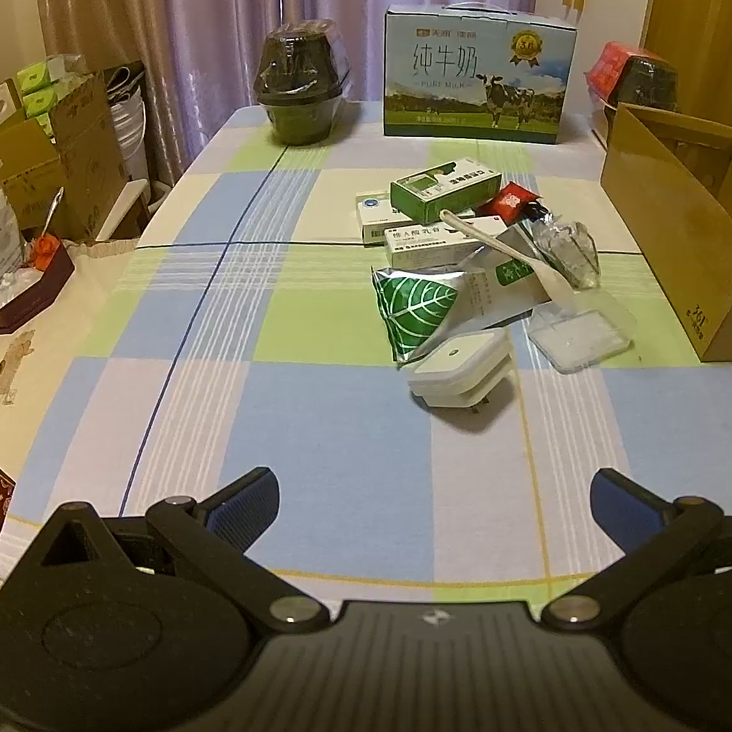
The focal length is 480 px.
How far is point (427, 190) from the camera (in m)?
0.469
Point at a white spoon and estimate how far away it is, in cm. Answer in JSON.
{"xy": [501, 247], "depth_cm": 42.2}
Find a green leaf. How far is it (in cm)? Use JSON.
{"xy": [420, 310], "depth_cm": 38.7}
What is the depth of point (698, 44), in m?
0.683
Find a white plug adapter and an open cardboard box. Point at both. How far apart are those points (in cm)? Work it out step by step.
White plug adapter: at (459, 375), depth ≈ 31.4 cm
Open cardboard box: at (731, 258), depth ≈ 34.6 cm
Gap across the image ≈ 25.6 cm
Depth gap = 34.6 − 31.4 = 3.2 cm
Straight-line distance = √(gap across the image² + depth gap²) = √(25.6² + 3.2²) = 25.8 cm
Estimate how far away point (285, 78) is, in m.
0.551
